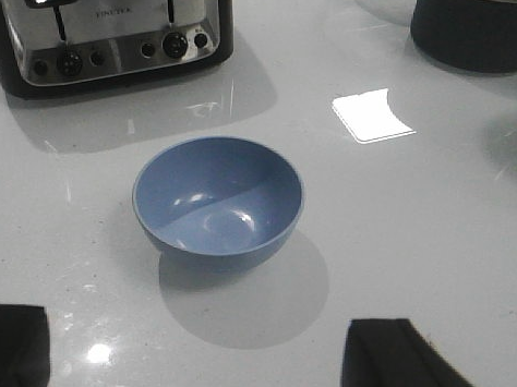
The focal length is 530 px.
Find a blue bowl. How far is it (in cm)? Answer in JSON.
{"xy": [219, 200], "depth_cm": 47.9}
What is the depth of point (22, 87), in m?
0.58
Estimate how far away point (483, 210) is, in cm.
46.7
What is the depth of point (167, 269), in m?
0.44
